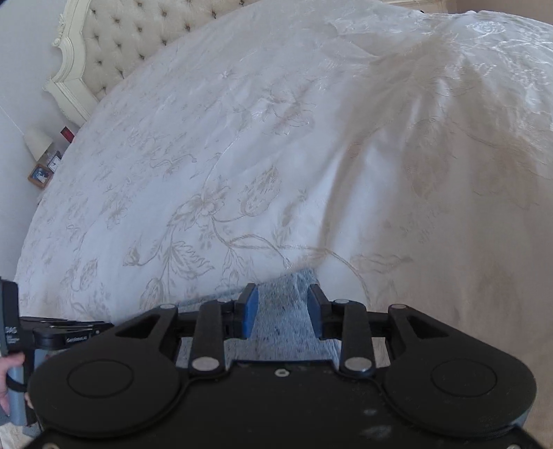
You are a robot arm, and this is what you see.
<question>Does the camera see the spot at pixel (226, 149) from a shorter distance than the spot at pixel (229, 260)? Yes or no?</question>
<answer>no</answer>
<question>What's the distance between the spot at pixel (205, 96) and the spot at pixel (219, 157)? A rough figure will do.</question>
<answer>approximately 295 millimeters</answer>
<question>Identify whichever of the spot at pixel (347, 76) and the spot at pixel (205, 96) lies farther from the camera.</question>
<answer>the spot at pixel (205, 96)</answer>
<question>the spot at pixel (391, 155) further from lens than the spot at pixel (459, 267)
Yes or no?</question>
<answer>yes</answer>
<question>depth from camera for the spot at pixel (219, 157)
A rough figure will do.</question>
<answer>approximately 366 millimeters</answer>
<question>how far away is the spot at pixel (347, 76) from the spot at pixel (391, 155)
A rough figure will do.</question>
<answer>approximately 215 millimeters</answer>
